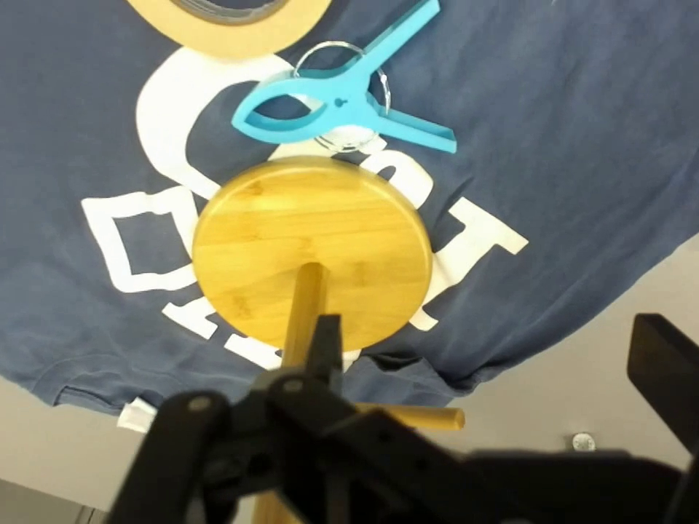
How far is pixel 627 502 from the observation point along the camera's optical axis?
0.082m

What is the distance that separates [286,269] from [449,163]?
12.8 centimetres

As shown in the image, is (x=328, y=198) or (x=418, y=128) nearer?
(x=418, y=128)

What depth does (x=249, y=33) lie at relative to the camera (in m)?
0.264

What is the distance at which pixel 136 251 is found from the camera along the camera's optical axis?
14.64 inches

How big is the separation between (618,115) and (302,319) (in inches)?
8.55

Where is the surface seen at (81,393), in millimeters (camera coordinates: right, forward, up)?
(-223, 459, -110)

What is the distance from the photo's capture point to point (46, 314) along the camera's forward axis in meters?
0.410

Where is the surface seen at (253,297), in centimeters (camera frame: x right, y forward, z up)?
(-6.6, 37.7, -2.5)

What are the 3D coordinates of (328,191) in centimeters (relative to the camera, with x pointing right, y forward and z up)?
(-1.3, 32.6, 4.3)

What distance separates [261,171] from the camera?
12.71 inches

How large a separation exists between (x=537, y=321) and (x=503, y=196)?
113mm

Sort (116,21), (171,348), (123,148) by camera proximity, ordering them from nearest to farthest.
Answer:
1. (116,21)
2. (123,148)
3. (171,348)

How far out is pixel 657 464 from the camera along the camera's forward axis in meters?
0.092

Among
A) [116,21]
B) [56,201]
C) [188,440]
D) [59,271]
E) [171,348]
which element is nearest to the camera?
[188,440]

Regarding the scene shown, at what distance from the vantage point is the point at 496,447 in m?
0.497

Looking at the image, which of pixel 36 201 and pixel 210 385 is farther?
pixel 210 385

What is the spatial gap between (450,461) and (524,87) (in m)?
0.256

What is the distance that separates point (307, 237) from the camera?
34.5 centimetres

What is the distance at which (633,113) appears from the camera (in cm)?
29.8

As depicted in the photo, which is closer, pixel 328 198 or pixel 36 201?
pixel 328 198

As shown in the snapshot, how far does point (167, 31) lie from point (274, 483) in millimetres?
229

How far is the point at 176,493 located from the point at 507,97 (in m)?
0.272
